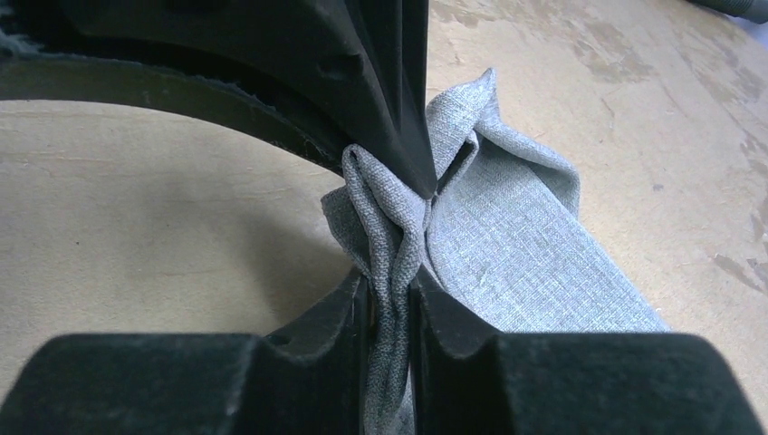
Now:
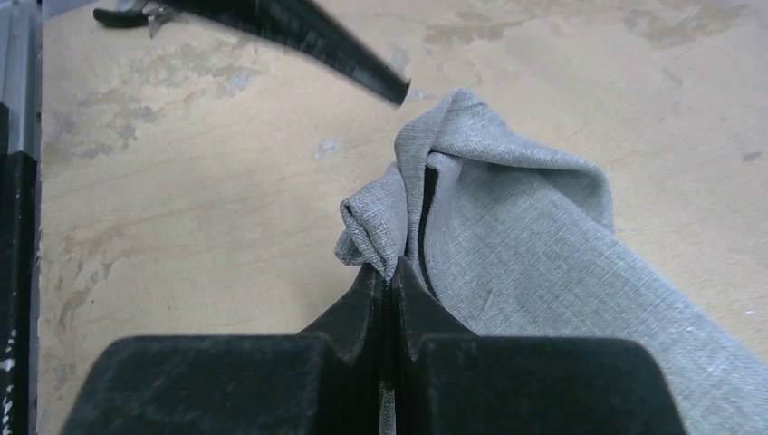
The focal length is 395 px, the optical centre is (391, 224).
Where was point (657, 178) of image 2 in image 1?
[600, 191]
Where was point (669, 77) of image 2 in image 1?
[606, 107]
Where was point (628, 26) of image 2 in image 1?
[576, 54]
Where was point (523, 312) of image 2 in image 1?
[511, 292]
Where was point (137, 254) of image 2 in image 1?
[17, 161]
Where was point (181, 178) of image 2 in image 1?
hidden
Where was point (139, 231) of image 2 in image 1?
[21, 130]
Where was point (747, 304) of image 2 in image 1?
[657, 302]
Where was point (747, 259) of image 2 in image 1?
[657, 267]
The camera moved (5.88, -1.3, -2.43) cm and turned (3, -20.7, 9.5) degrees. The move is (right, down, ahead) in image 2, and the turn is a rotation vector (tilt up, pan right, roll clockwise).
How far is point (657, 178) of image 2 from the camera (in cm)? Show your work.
Same point in image 1: (600, 191)
Lens distortion: small
Without the rotation = (600, 191) rotated by (-3, 20.7, -9.5) degrees = (825, 145)
Disparity in x = 825 - 657 = 168 px
Pixels from centre = 825 - 391 = 434 px
Depth = (focal length * move right - pixels from centre * move ahead) / disparity = (395 * 5.88 - 434 * (-2.43)) / 168 = (2322.6 - (-1054.62)) / 168 = 3377.22 / 168 = 20.1 cm
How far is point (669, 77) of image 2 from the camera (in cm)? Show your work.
Same point in image 1: (606, 107)
Lens distortion: small
Without the rotation = (606, 107) rotated by (-3, 20.7, -9.5) degrees = (808, 37)
Disparity in x = 808 - 669 = 139 px
Pixels from centre = 808 - 391 = 417 px
Depth = (focal length * move right - pixels from centre * move ahead) / disparity = (395 * 5.88 - 417 * (-2.43)) / 139 = (2322.6 - (-1013.31)) / 139 = 3335.91 / 139 = 24.0 cm
